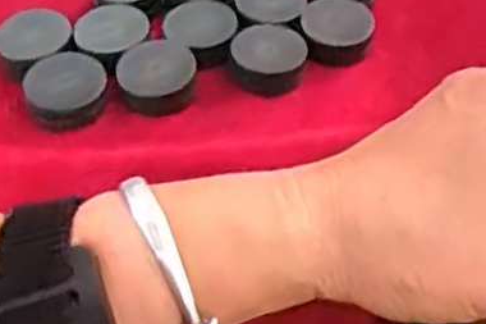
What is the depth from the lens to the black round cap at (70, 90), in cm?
37.5
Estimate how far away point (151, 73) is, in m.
0.38
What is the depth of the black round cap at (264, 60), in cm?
39.4
